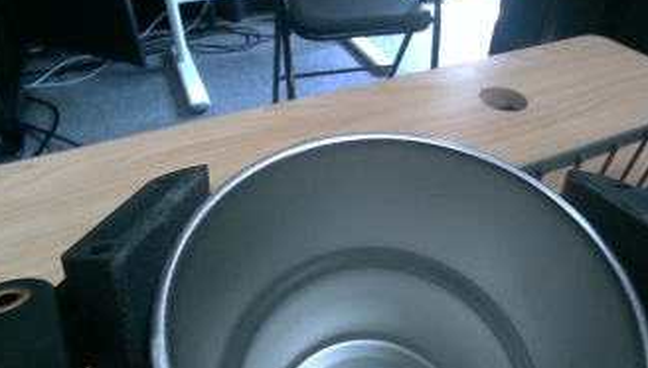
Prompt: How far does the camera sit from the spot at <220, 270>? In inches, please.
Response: 3.2in

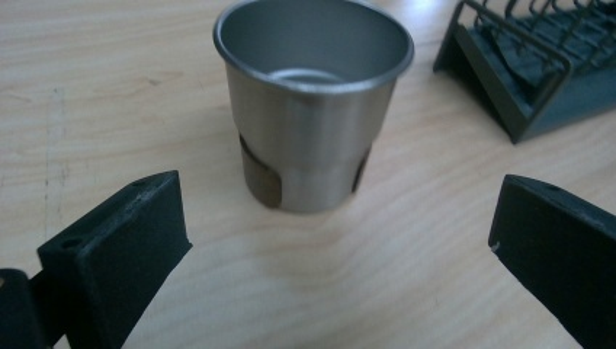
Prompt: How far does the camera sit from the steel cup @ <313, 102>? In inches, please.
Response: 4.2in

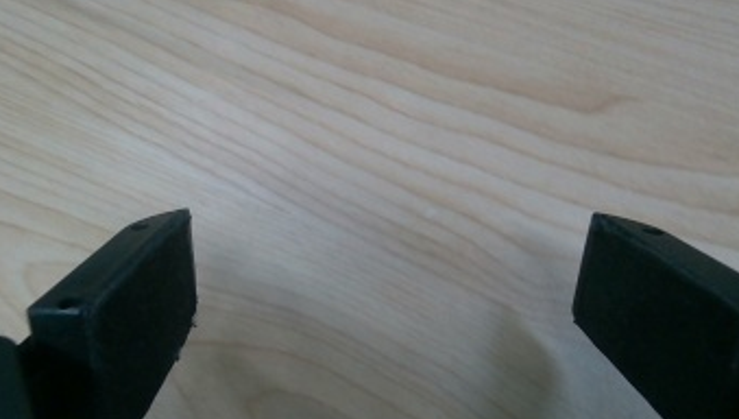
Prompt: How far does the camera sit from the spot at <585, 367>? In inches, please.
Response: 4.3in

